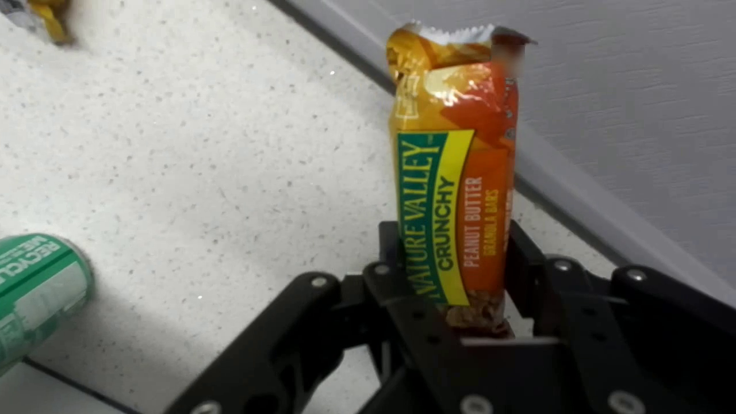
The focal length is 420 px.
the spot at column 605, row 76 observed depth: 194 mm
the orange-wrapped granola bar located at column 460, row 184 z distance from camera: 133 mm
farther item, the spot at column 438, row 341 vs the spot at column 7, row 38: the spot at column 7, row 38
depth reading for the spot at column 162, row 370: 270 mm
